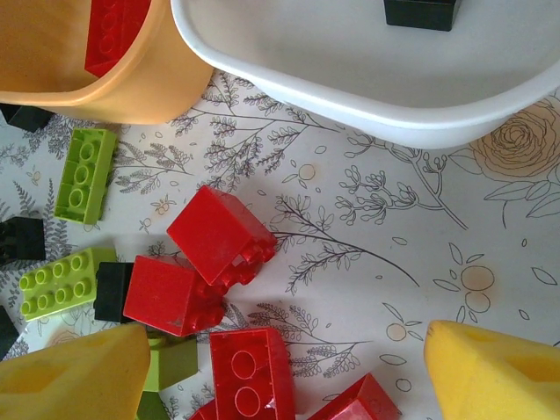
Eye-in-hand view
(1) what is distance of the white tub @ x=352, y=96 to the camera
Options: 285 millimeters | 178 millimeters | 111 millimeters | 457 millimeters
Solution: 111 millimeters
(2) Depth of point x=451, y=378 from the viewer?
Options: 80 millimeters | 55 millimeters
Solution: 80 millimeters
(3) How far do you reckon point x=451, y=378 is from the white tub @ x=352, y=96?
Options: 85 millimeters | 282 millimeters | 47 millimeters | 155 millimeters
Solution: 85 millimeters
